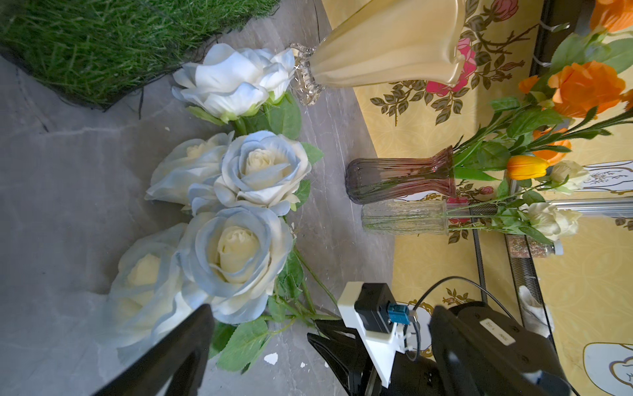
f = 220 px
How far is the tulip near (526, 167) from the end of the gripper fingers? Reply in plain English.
Measured from the fingertips, the tulip near (526, 167) is 382 millimeters away.
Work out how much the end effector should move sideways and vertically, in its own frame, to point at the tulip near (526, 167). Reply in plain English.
The in-plane displacement from the gripper axis to the tulip near (526, 167) amounts to 300 millimeters right and 25 millimeters down.
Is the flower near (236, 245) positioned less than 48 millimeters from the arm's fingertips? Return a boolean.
false
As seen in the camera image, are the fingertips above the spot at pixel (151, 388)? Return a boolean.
True.
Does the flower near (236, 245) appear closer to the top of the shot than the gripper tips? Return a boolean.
True.
